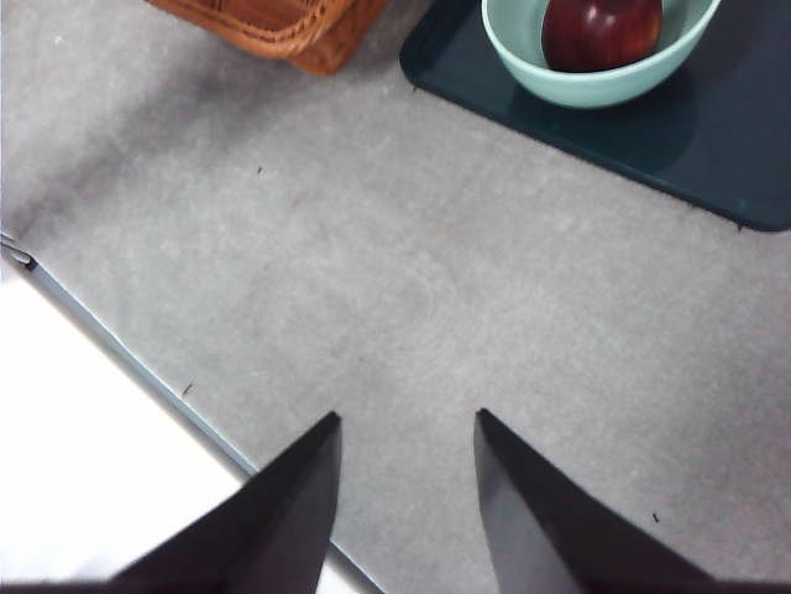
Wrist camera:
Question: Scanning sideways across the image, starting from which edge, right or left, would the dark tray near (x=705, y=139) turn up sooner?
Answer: right

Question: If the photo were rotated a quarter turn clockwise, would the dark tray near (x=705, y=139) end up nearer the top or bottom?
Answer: bottom

